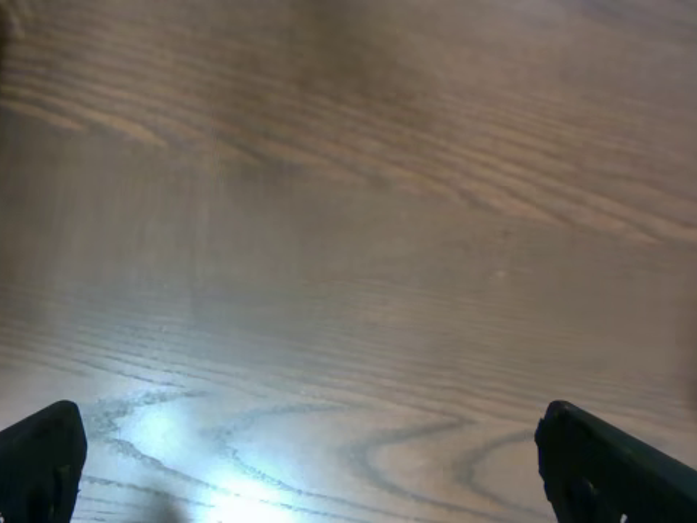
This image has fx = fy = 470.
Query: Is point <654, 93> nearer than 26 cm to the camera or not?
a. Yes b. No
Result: b
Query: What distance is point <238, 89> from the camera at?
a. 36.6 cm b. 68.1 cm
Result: a
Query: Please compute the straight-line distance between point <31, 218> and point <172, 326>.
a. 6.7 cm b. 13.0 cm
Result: b
